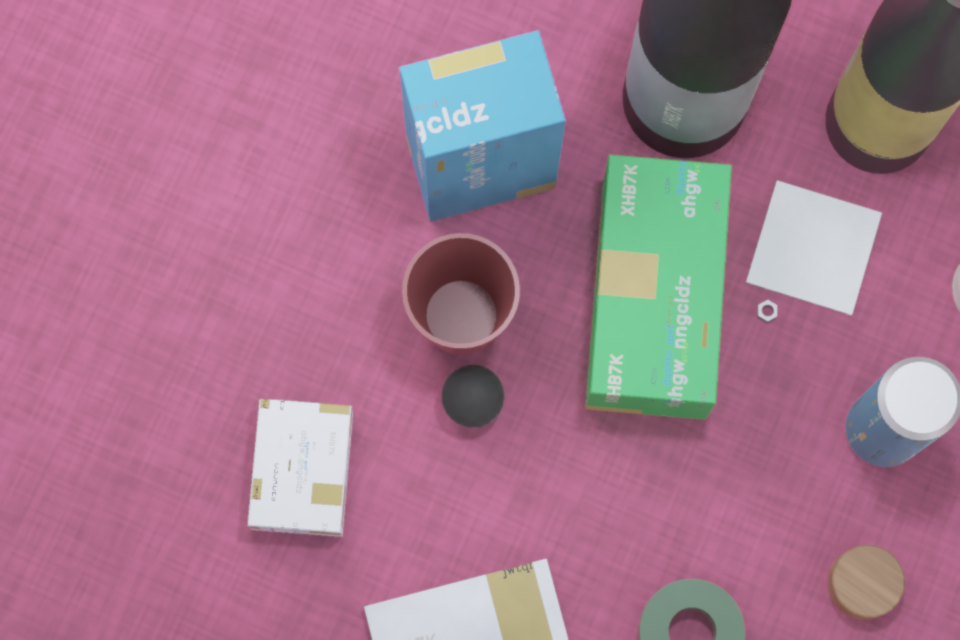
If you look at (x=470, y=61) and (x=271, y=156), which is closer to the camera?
(x=470, y=61)

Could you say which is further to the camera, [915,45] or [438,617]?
[438,617]

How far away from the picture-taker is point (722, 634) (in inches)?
59.73

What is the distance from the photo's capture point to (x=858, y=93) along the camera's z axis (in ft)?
4.881

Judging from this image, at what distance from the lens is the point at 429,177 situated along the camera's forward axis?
147.3cm

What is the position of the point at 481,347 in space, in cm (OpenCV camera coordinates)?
(0.1, 1.9, 154.1)

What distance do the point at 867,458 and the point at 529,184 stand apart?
0.966ft

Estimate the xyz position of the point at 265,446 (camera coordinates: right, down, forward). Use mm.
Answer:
(-143, 85, 1531)

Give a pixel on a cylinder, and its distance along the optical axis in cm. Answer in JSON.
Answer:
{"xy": [866, 582], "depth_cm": 152.0}

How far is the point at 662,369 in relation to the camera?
1.502 metres

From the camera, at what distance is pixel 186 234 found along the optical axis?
1.588 m

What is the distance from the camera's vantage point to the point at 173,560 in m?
1.544

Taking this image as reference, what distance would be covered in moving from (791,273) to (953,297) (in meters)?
0.113

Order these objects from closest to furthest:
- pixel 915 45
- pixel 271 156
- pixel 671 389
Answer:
pixel 915 45, pixel 671 389, pixel 271 156

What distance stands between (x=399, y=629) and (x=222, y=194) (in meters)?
0.327

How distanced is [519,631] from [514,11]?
1.432 ft

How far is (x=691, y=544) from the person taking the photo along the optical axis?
5.078 ft

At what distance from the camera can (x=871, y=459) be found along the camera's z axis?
1.540m

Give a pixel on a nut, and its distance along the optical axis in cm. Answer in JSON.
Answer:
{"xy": [771, 306], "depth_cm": 157.5}
